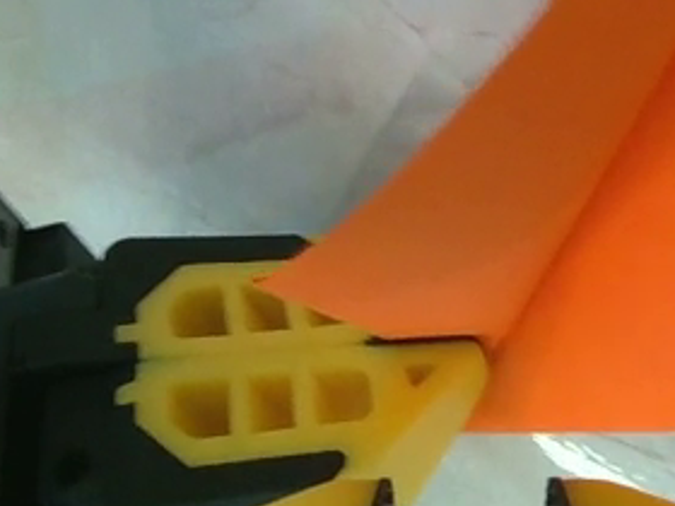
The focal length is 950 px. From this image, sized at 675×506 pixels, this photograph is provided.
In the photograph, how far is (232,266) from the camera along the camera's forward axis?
0.180 meters

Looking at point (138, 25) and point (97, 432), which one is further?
point (138, 25)

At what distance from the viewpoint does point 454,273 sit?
0.154 m

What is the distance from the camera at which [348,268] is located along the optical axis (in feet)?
0.489

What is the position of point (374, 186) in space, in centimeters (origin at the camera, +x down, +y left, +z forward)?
(-1.4, -0.8, 20.4)

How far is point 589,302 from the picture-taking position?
16.1 cm

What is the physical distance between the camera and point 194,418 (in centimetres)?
16.6

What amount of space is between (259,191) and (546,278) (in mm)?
97

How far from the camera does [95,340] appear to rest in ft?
0.558

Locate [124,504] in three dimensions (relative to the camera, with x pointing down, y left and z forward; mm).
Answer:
(39, 32, 156)

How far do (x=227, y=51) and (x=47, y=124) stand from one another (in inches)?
4.95

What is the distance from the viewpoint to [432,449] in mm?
177

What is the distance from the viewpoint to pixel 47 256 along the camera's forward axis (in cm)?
21.1

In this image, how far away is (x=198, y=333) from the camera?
177mm

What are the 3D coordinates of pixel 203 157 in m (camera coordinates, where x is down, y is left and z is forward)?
(-0.026, 0.035, 0.258)

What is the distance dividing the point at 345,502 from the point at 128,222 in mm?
236

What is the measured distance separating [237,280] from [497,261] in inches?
1.98

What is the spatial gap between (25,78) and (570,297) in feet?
0.783

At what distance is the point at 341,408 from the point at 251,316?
2.3cm
